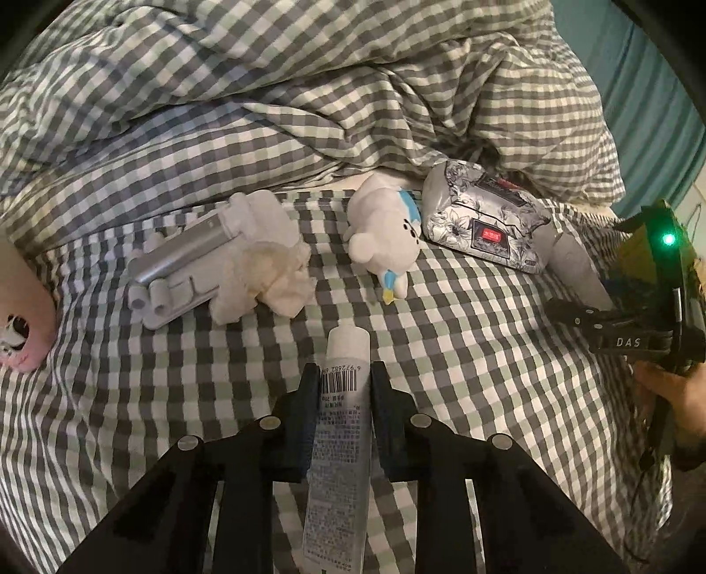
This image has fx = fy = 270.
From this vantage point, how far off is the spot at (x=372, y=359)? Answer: 14.7 centimeters.
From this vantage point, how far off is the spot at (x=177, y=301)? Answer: 13.0 centimeters.
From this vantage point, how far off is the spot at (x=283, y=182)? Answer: 20.7 centimeters.
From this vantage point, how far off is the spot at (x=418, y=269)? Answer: 18.5 centimeters.
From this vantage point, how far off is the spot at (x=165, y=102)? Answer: 11.4 centimeters.
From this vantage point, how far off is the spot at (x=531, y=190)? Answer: 27.7 centimeters.
